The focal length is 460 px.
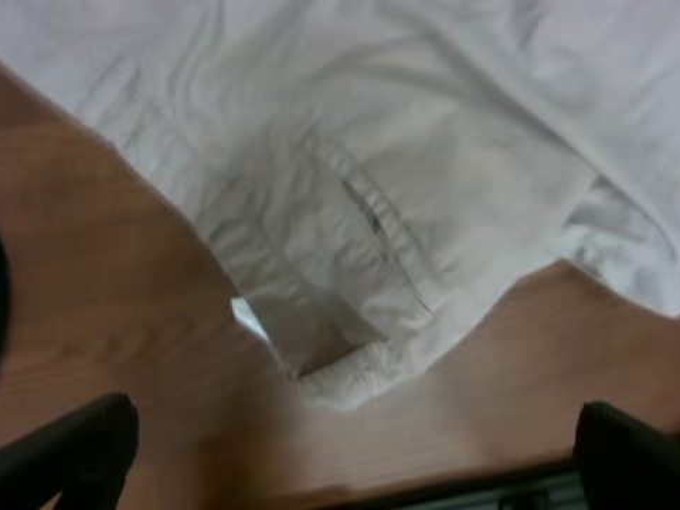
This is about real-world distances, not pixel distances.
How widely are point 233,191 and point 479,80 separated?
186 mm

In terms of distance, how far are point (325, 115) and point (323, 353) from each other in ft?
0.566

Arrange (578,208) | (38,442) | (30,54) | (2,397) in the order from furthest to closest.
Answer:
1. (2,397)
2. (578,208)
3. (30,54)
4. (38,442)

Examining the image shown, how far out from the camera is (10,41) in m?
0.295

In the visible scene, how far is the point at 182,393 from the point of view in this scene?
0.376 m

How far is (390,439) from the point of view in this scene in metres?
0.396

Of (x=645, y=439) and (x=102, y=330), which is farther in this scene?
(x=102, y=330)

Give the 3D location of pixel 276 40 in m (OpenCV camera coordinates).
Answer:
(-0.040, -0.138, 0.298)

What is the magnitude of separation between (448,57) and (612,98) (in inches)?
4.78

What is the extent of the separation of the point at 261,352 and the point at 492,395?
0.197 m

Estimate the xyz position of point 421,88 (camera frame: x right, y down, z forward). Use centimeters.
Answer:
(5.5, -11.2, 30.8)

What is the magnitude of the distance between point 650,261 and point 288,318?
284 mm

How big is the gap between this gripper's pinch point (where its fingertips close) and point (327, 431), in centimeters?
31.8

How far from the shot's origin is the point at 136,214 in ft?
1.083

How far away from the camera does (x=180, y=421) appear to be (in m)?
0.384

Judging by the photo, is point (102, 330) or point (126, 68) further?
point (102, 330)

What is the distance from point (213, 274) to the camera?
34.5 cm

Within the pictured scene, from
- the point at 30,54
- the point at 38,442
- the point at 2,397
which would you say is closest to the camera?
the point at 38,442

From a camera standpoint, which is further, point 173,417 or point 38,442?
point 173,417

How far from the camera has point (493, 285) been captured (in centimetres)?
32.8

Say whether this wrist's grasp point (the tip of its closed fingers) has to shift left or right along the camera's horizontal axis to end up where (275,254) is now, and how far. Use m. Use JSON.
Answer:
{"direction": "left", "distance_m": 0.049}

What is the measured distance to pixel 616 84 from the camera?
12.20 inches

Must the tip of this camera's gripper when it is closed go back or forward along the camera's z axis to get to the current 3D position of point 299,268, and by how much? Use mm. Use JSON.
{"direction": "forward", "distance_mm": 240}

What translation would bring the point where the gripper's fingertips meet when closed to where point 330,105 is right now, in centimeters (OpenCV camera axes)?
(-0.9, -13.5, 21.6)

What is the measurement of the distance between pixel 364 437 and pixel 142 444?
0.613 feet

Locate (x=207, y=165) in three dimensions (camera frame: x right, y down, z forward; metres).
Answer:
(-0.091, -0.062, 0.321)

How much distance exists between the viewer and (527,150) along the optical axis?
1.053ft
